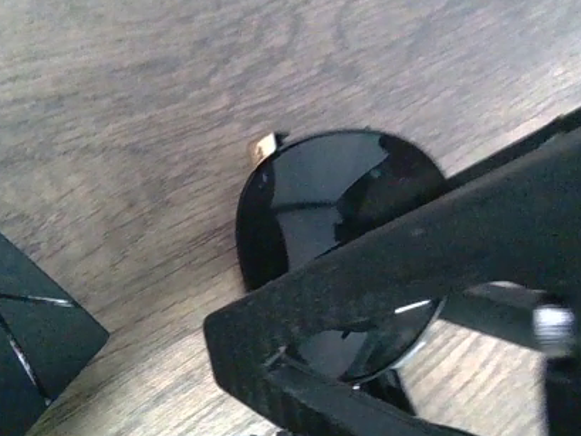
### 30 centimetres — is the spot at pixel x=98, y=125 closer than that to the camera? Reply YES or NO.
YES.

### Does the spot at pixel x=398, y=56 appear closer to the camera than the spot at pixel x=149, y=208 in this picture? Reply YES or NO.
NO.

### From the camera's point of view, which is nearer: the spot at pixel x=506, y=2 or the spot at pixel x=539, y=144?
The spot at pixel x=539, y=144.

